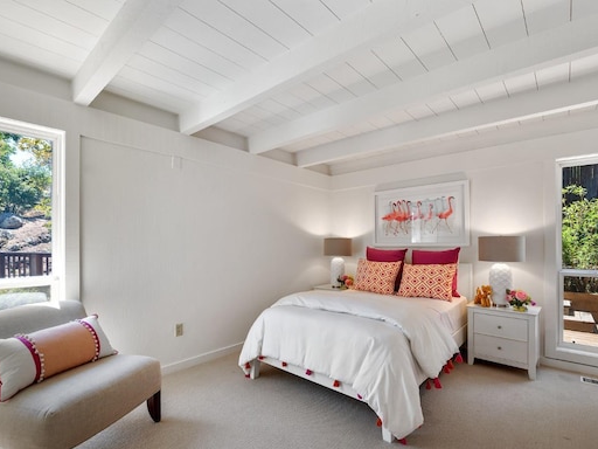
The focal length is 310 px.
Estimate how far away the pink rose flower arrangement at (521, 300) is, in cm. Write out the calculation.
Opposite edges: (507, 302), (535, 302)
Actual span ~ 26.5 cm
Span in pixels = 535 - 507 = 28 px
Depth = focal length * actual span / span in pixels = 310 * 26.5 / 28 = 293.4 cm
